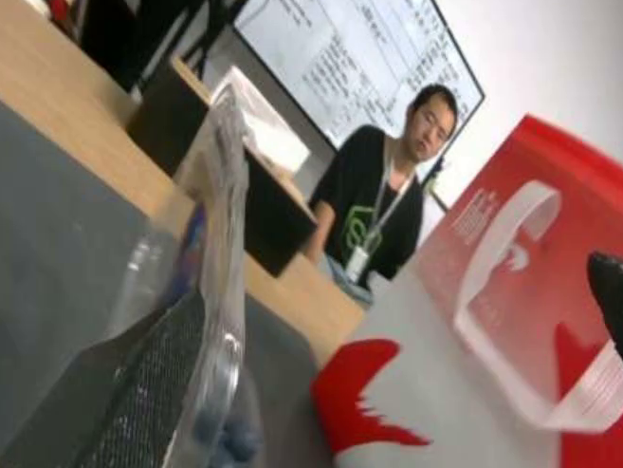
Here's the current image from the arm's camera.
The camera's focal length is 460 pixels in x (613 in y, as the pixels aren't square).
- how far away is the surface at (418, 12) from the camera in this shot
Use metres.
- 2.57 m
- At what distance from the camera does the surface at (533, 264) appear (metres)?
- 0.32 m
- How far back from the lens is the surface at (380, 241) (metres)?
- 2.08 m
- which of the surface at (8, 309) and the surface at (509, 9) does the camera see from farther away
- the surface at (509, 9)
- I want the one farther from the camera, the surface at (382, 60) or the surface at (549, 342).
- the surface at (382, 60)
- How far is the surface at (533, 264) located from the surface at (509, 9) (metres)?
- 2.79 m
- how far apart the surface at (382, 60) and the surface at (418, 12)
Use metres.
- 0.28 m
- Next, the distance between the surface at (380, 241) and the surface at (8, 309). Use metres.
- 1.89 m
